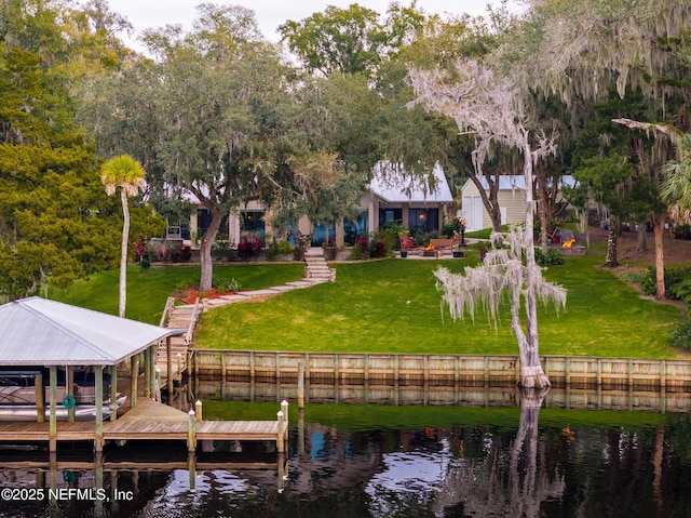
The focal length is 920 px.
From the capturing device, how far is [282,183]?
178 feet

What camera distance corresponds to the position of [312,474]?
1200 inches

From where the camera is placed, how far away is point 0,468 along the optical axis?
30891 mm

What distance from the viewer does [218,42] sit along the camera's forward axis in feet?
193

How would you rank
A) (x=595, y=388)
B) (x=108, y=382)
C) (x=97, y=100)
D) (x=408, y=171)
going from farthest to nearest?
(x=408, y=171)
(x=97, y=100)
(x=595, y=388)
(x=108, y=382)

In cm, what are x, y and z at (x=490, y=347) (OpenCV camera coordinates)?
(737, 449, 4653)

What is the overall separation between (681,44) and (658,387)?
17.5 m

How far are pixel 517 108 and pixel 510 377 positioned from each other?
17.1 m

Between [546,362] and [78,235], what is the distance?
24.0 m

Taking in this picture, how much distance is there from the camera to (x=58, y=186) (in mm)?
46594

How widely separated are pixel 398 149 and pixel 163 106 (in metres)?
15.7

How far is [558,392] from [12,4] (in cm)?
3980

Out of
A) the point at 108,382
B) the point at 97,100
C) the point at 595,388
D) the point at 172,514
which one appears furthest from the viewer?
the point at 97,100

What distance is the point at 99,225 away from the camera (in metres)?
47.4

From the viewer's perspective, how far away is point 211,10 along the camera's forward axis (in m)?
73.7

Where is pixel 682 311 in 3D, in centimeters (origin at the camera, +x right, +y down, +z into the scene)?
(1815, 285, 4934)

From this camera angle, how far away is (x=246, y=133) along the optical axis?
2007 inches

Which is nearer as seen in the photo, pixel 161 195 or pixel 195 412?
pixel 195 412

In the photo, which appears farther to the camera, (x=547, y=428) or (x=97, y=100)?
(x=97, y=100)

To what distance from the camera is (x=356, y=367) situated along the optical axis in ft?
144

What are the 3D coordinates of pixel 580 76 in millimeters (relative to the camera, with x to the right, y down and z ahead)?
(13152, -10219, 51375)

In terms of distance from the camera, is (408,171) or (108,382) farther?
(408,171)

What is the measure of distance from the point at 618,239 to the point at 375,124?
72.4 feet
